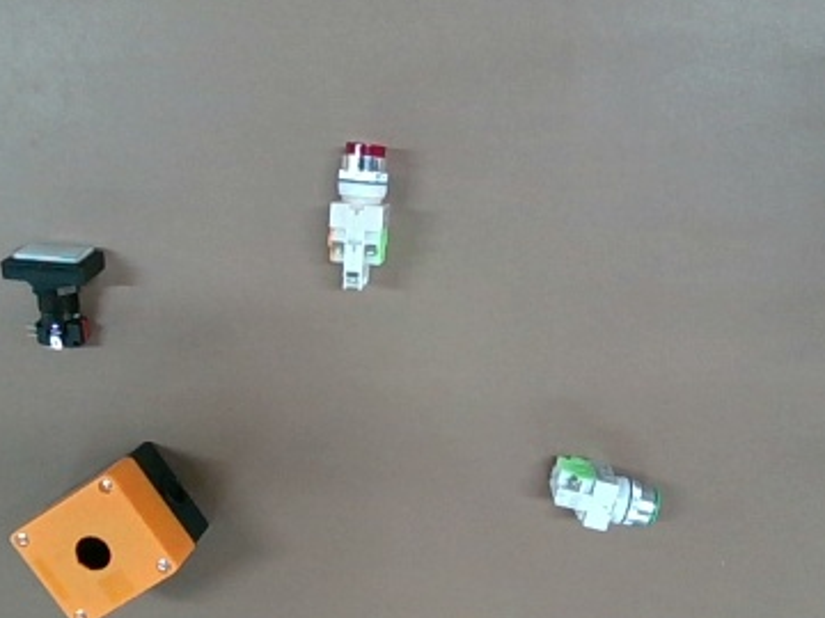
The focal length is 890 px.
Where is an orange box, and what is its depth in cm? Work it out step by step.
Location: (127, 529)
Endpoints: (78, 487), (148, 589)
Span in the image = sqrt((148 - 78)^2 + (589 - 487)^2) = 124 px
Real span: about 7.3 cm
Distance = focal length * real span / span in the image = 890 * 7.3 / 124 = 52.4 cm
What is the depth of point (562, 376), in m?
0.548
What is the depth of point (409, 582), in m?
0.583
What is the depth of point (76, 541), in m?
0.521
